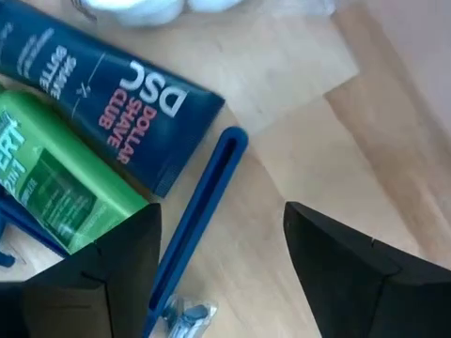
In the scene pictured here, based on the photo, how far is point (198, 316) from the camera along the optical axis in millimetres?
128

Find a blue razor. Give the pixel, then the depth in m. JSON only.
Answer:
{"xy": [193, 225], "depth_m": 0.114}

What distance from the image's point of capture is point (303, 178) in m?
0.111

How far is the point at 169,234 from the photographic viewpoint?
12.8cm

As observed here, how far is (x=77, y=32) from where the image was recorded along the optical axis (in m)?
0.103

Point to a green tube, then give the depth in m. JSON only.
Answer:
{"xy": [42, 178], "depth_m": 0.109}

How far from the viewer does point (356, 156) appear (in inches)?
4.15

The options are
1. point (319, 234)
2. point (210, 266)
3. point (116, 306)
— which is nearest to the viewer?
point (116, 306)

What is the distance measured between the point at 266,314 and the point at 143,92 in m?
0.099

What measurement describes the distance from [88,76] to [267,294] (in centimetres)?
10.6

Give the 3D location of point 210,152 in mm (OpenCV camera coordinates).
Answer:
(-6, -6, 116)

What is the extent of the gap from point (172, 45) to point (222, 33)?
19 millimetres

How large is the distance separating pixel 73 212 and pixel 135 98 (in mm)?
48

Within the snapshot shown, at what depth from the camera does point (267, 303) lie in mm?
124

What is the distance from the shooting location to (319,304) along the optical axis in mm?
86

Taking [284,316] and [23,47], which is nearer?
[23,47]

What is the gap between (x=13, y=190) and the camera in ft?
0.371

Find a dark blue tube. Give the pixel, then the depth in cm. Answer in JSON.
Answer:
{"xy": [89, 94], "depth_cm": 10.1}

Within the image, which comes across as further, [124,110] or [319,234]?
[124,110]

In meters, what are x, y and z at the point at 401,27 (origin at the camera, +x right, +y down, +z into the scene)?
(0.052, -0.042, 0.095)
